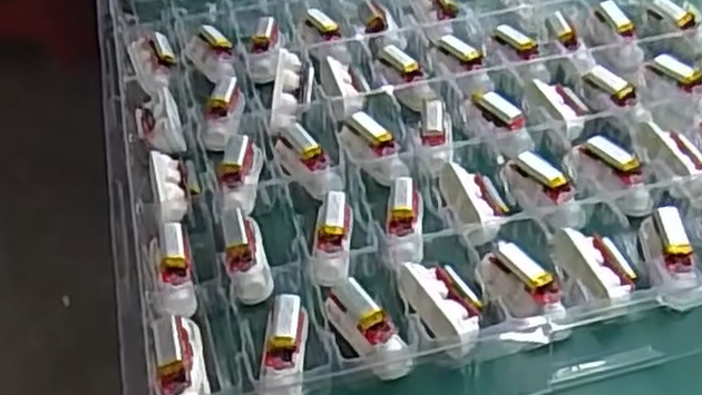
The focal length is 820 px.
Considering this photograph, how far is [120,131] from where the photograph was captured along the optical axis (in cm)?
54.0

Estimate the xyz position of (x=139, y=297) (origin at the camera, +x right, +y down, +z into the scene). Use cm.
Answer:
(-11.1, 5.3, 43.0)

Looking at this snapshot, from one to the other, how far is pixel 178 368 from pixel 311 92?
0.237 metres

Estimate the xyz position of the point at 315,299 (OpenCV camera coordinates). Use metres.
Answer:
(-0.019, 0.055, 0.438)

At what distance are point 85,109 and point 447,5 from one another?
138.1 centimetres

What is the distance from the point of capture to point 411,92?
571mm

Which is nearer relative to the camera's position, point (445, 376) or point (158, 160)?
point (445, 376)

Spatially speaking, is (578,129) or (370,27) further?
(370,27)

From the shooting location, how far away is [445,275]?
0.445 meters

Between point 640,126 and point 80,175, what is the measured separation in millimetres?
1466

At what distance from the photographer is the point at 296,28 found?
25.73 inches

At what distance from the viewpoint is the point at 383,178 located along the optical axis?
52.2cm

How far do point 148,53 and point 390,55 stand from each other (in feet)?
0.593

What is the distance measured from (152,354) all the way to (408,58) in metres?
0.294

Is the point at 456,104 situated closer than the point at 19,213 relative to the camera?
Yes

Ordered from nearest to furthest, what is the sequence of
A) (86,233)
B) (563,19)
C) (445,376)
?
(445,376) < (563,19) < (86,233)

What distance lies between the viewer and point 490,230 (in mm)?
470

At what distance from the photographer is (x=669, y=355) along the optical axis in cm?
41.3

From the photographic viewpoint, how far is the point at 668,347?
0.416 m

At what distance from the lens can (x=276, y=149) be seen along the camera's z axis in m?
0.538

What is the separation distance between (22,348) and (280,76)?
1227 millimetres

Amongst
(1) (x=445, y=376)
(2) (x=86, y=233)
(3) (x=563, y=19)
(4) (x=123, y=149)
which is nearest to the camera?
(1) (x=445, y=376)

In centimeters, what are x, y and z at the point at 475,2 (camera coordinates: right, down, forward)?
(10.6, -16.7, 70.7)
